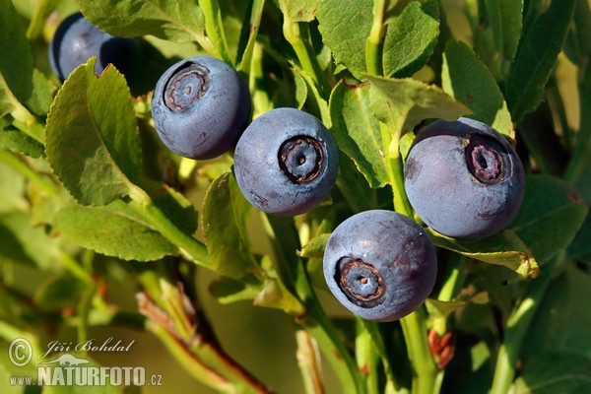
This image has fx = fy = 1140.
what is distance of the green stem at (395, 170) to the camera 8.3 centimeters
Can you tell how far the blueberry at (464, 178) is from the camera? 8.0 centimeters
